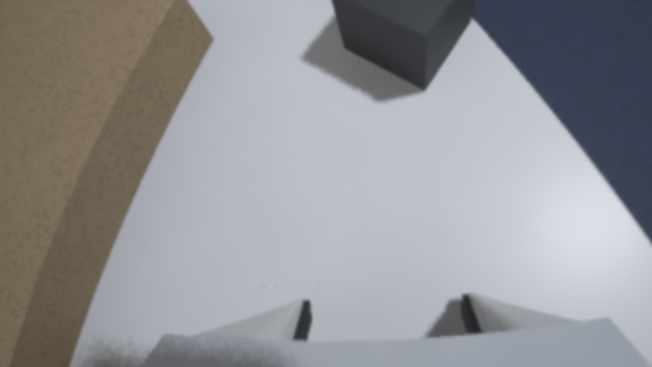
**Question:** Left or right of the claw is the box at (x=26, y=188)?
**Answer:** left

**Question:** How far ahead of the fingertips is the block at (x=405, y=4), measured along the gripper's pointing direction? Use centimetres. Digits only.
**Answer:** 2.0

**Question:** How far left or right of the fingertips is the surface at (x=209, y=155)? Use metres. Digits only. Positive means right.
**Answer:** -0.071

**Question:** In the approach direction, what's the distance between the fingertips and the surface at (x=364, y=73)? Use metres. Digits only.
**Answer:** 0.053

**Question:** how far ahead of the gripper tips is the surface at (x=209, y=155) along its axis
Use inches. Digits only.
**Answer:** 1.6

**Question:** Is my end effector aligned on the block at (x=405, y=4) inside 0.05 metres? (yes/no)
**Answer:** no

